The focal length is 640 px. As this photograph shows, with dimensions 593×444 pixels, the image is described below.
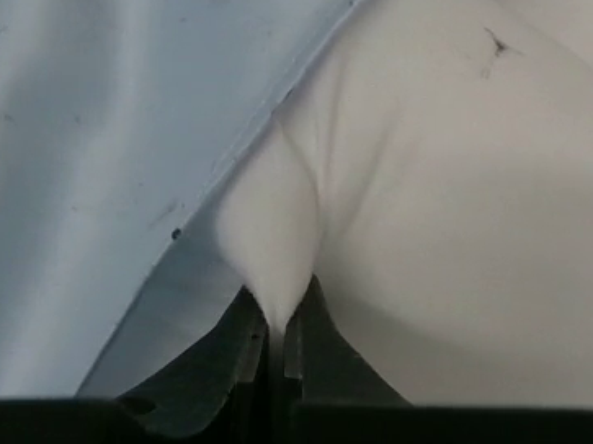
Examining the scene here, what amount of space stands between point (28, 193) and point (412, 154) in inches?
3.98

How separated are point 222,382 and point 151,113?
9.4 cm

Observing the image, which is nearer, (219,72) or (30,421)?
(30,421)

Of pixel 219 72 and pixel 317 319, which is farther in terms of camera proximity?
pixel 219 72

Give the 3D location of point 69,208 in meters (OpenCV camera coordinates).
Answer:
(-0.059, -0.004, 0.167)

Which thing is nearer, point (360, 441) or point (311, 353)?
point (360, 441)

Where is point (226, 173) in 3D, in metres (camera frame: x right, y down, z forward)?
(-0.016, -0.011, 0.145)

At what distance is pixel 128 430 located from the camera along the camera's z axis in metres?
0.039

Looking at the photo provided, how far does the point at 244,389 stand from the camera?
0.084m

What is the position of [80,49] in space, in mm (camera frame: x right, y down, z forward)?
(-59, -47, 174)

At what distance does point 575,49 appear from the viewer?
11.15 inches

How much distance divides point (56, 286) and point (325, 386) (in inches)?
4.19

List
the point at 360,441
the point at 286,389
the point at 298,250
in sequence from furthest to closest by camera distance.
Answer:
1. the point at 298,250
2. the point at 286,389
3. the point at 360,441

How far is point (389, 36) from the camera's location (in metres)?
0.162

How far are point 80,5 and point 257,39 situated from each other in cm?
5.8

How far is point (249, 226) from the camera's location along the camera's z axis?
13.6 cm

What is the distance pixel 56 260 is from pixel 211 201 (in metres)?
0.051

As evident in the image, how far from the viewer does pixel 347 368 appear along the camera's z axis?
91 mm

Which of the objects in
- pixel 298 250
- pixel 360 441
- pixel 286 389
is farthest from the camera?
pixel 298 250

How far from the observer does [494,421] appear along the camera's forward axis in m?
0.033

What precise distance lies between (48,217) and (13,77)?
0.128 ft

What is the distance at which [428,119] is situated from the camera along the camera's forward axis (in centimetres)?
16.7

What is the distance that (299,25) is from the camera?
0.494ft
